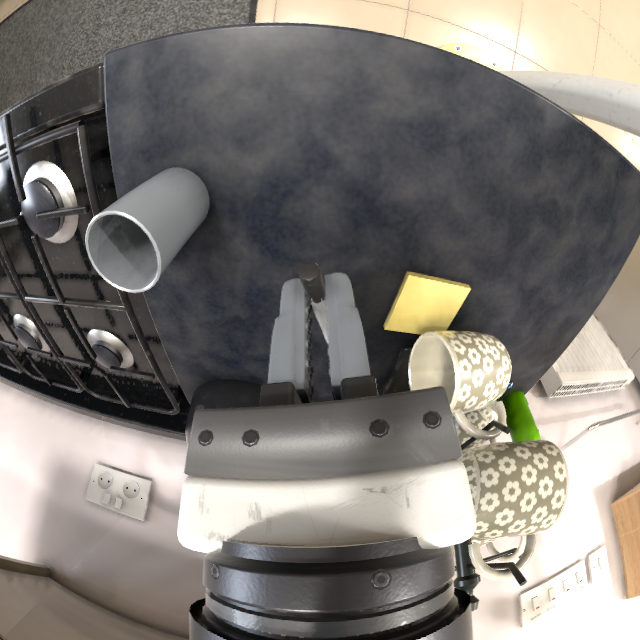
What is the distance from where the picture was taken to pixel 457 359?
0.736ft

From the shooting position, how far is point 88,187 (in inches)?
7.17

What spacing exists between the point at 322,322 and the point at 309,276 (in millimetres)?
48

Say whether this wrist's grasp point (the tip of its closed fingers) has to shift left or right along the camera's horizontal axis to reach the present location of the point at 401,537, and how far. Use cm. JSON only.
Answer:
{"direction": "right", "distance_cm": 1.7}

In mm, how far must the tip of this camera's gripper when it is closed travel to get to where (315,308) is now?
9

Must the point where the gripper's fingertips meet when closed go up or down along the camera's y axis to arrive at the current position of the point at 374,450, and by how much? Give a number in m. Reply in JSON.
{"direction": "down", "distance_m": 0.043}

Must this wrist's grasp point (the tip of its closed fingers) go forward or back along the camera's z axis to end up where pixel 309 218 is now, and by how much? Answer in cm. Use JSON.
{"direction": "forward", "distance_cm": 9.5}

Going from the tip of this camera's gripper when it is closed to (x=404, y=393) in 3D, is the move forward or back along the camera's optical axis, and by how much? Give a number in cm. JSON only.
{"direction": "back", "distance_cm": 6.1}

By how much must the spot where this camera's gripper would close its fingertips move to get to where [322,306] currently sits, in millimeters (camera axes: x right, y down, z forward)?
(2, 8, -4)

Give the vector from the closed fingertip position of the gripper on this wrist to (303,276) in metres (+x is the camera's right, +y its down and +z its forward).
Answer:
(-0.005, -0.002, -0.029)

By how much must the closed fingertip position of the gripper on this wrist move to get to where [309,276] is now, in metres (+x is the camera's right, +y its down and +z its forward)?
(-0.003, -0.002, -0.029)

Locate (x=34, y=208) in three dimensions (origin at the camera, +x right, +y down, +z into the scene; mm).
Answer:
(-327, -128, 193)

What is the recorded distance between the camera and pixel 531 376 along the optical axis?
0.387m

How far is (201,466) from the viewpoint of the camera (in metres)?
0.062

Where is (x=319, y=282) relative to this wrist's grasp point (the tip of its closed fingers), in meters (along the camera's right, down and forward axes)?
(0.001, 0.000, -0.025)

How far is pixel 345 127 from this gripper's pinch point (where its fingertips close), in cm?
13.3

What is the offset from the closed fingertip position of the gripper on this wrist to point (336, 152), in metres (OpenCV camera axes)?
(0.013, -0.110, 0.057)

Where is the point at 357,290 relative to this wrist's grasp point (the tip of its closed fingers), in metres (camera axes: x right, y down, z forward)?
(0.037, -0.015, 0.146)
